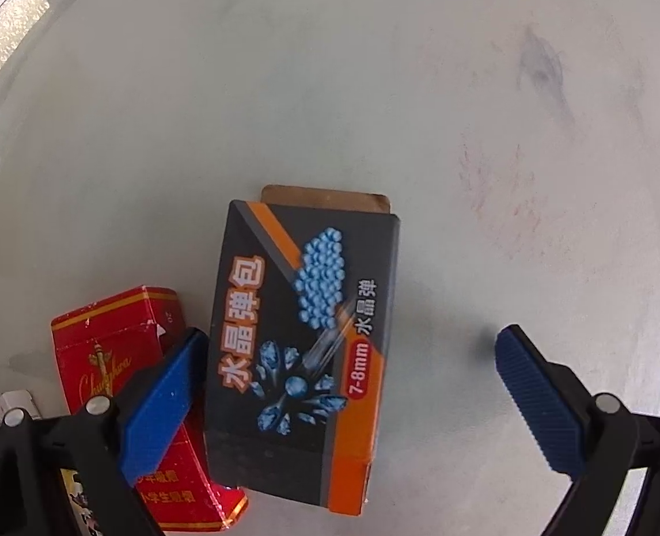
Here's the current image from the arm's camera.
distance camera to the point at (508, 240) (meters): 0.122
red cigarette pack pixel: (107, 343)
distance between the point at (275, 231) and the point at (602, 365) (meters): 0.137
